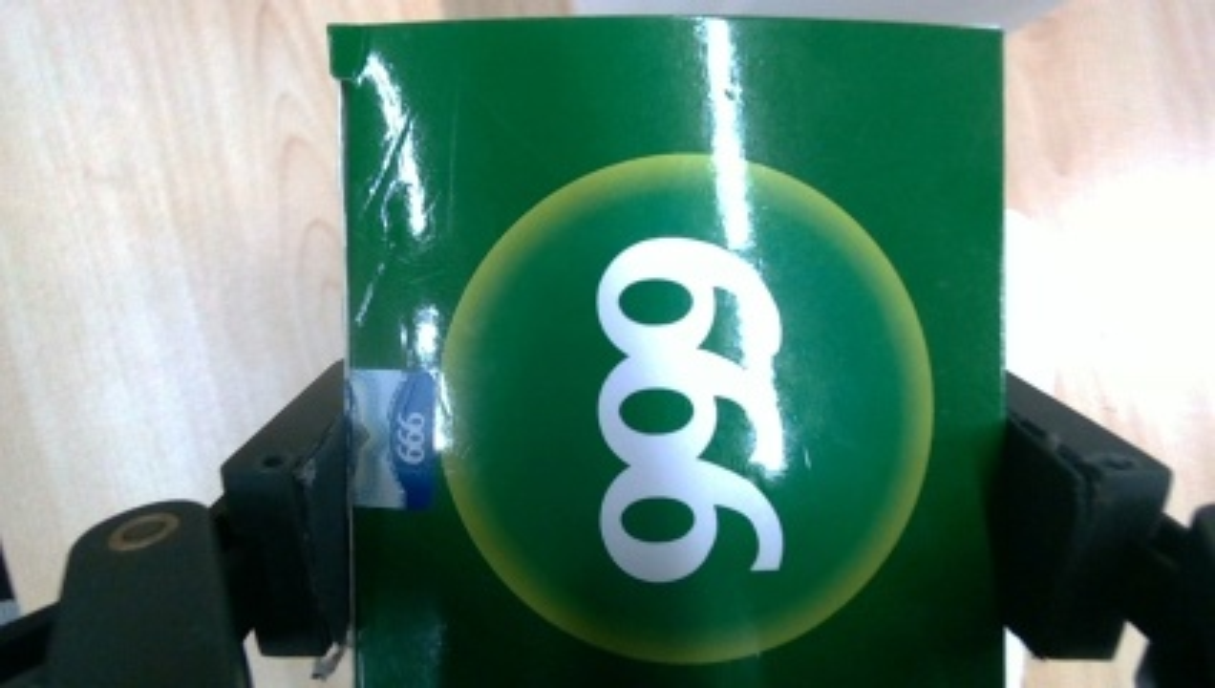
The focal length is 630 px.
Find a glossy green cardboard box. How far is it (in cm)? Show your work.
Pixel: (677, 394)
Edges: (351, 351), (998, 351)
Span in pixels = 998 − 351 = 647 px
Physical span ≈ 7.5 cm
Distance = focal length × physical span ÷ span in pixels = 630 × 7.5 ÷ 647 = 7.3 cm
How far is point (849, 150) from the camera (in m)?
0.069
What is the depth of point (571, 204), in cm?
6.8
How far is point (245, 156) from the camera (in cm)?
21.3
